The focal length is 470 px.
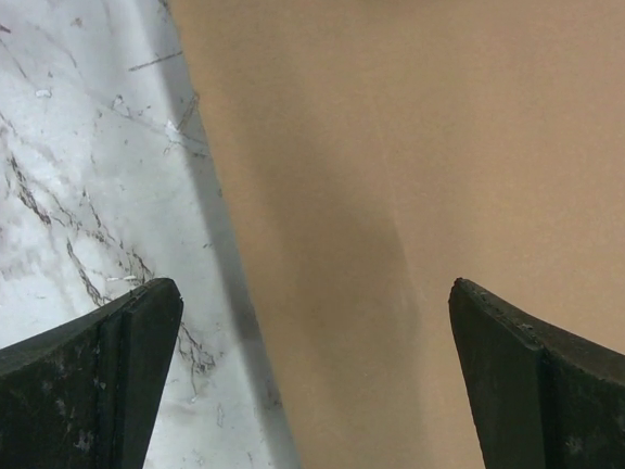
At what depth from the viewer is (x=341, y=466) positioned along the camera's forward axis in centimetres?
18.0

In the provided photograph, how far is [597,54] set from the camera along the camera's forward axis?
0.189m

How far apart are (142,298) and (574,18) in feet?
0.632

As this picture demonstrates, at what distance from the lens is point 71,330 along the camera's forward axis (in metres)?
0.101

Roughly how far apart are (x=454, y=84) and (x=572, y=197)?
71 mm

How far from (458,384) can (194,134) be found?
0.156 m

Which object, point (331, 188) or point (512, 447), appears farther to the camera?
point (331, 188)

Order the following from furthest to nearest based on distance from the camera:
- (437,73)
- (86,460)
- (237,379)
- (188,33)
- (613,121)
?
(237,379) → (613,121) → (437,73) → (188,33) → (86,460)

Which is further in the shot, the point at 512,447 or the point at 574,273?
the point at 574,273

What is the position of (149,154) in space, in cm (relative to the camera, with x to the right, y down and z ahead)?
(-7.2, -3.5, 21.1)

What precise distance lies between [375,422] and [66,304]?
0.141 meters

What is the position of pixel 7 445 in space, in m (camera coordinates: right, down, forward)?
(-0.046, 0.032, 0.072)

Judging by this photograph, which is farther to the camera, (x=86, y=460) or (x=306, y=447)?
(x=306, y=447)

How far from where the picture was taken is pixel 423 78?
0.564ft

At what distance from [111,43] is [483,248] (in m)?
0.178

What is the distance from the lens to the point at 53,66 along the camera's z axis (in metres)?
0.200

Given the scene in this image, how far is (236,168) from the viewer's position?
159mm

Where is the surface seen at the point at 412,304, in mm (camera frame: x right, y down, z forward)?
(38, 27, 178)

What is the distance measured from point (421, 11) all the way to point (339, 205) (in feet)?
0.256

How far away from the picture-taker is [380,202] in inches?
6.76

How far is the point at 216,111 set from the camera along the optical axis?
156mm

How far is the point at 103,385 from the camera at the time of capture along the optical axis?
0.102m

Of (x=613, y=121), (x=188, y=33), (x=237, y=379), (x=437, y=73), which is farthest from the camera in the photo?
(x=237, y=379)
